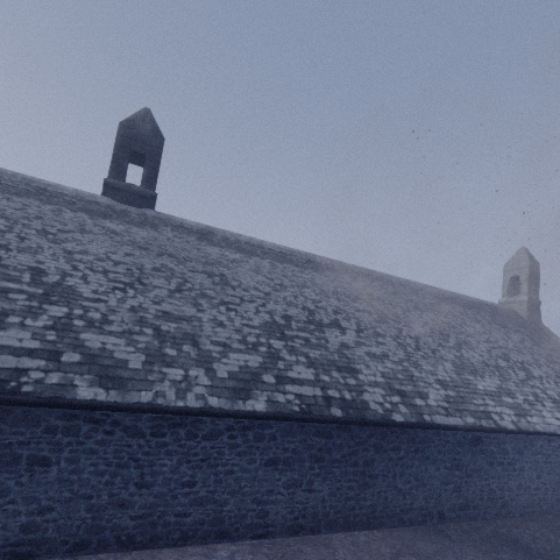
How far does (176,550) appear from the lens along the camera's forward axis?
729 centimetres

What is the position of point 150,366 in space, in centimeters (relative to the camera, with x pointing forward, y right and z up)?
(835, -291, -198)

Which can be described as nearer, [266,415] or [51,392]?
[51,392]

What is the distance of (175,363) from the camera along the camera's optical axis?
869 cm

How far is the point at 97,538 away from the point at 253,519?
3213mm

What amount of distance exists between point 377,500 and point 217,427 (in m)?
5.05

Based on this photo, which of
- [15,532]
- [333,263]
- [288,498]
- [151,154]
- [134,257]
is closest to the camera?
[15,532]

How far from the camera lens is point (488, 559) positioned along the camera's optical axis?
839 cm

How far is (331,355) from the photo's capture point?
11.3 m

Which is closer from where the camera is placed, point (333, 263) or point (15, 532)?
point (15, 532)

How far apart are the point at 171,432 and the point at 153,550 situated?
7.66 ft

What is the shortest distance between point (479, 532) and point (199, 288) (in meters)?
11.0

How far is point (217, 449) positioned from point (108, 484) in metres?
2.20

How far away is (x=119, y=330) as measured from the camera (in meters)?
8.94

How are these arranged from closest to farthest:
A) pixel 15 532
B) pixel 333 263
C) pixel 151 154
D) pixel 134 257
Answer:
pixel 15 532
pixel 134 257
pixel 151 154
pixel 333 263

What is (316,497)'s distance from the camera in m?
8.81

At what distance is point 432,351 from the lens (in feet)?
46.0

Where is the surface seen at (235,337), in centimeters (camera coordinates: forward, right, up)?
(1039, -123, -165)

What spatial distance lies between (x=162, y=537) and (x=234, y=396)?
10.4 feet

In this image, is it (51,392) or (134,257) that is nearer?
(51,392)

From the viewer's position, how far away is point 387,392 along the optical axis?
10.8m

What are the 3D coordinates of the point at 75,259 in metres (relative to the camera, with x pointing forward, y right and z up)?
(10.67, -5.70, 0.52)

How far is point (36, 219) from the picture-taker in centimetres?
1160
